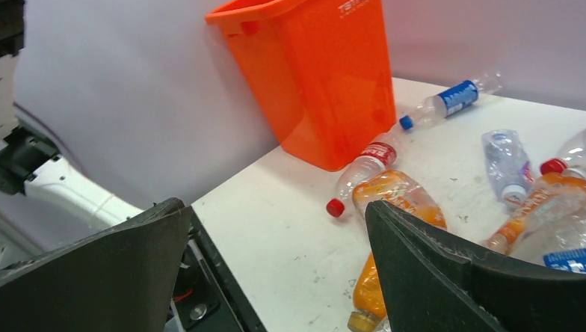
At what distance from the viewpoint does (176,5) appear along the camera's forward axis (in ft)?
2.27

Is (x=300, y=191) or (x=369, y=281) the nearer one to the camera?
(x=369, y=281)

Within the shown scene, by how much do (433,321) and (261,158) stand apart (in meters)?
0.82

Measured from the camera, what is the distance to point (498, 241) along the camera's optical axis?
402 mm

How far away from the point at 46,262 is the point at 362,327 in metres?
0.41

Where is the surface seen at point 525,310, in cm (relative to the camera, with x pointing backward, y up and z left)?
(-5.5, -2.4, -3.9)

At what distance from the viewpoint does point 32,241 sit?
0.69 metres

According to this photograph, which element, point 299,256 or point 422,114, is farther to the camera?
point 422,114

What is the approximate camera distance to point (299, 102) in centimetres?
63.5

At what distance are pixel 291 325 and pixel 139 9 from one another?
2.198 ft

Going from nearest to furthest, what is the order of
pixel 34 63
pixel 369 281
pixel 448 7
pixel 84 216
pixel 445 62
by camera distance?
pixel 369 281, pixel 84 216, pixel 34 63, pixel 448 7, pixel 445 62

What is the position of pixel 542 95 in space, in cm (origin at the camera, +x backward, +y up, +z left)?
(-68.1, 14.7, -51.7)

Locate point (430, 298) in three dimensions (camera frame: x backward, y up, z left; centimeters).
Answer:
(-8.8, -3.6, -3.7)

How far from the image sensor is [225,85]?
813 mm

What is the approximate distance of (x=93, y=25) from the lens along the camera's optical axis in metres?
0.62

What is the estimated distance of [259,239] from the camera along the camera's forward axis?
65.1 centimetres

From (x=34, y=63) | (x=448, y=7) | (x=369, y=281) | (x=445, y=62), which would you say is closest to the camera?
(x=369, y=281)

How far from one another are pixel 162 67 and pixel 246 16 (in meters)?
0.27

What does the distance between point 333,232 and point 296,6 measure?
393 mm

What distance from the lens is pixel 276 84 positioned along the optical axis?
2.143ft

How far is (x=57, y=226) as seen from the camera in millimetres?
706

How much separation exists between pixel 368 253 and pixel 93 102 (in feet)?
2.06

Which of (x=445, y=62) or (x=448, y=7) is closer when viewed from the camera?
(x=448, y=7)
